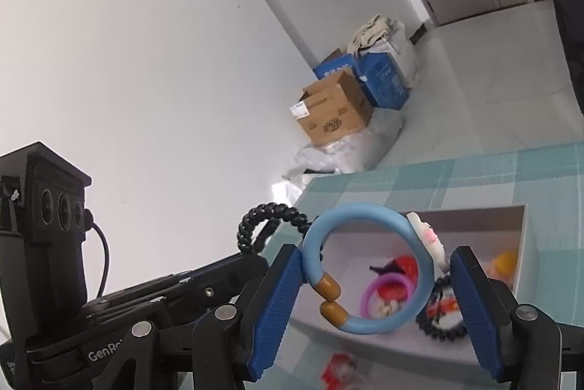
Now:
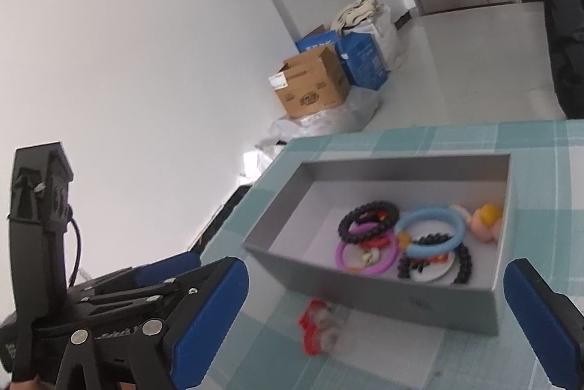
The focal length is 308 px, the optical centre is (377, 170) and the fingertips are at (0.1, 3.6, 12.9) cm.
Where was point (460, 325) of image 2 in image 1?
[477, 380]
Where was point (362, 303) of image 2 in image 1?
[382, 358]
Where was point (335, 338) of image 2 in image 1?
out of view
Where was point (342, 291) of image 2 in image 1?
[363, 346]
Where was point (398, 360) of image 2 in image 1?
out of view
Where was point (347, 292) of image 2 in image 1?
[368, 347]
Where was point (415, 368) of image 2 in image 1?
out of view
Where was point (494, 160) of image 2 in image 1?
[508, 212]
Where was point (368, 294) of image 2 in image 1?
[388, 350]
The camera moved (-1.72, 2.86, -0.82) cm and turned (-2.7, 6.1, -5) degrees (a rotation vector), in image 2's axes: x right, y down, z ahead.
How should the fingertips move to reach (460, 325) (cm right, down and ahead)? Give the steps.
Match in image 1: (477, 380)
Lens distortion: too large to triangulate
Depth by eye ≈ 15.8 cm
Right of the camera ≈ 4.8 cm
Down from the camera ≈ 8.9 cm
From the fingertips = (right, down, depth) - fingertips = (4.8, 8.9, 15.8) - (0.1, 3.6, 12.9) = (4.7, 5.3, 2.9) cm
Between the fingers? no
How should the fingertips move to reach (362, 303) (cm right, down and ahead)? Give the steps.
Match in image 1: (382, 358)
Lens distortion: too large to triangulate
Depth by eye ≈ 18.8 cm
Right of the camera ≈ -1.0 cm
Down from the camera ≈ 8.7 cm
From the fingertips = (right, down, depth) - fingertips = (-1.0, 8.7, 18.8) - (0.1, 3.6, 12.9) = (-1.1, 5.1, 5.9) cm
Between the fingers? no
